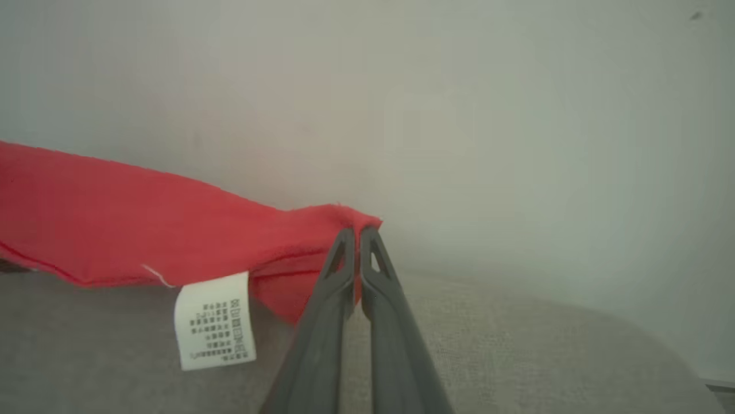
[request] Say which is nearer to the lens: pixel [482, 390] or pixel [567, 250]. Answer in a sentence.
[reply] That's pixel [482, 390].
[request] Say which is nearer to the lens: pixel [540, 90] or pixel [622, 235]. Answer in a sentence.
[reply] That's pixel [540, 90].
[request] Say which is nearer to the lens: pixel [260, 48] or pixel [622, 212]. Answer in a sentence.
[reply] That's pixel [260, 48].
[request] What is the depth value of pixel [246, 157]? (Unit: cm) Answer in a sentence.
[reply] It's 30.3 cm away.
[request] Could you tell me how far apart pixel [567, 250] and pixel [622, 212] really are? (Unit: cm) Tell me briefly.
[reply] Around 7.0 cm, point to point.
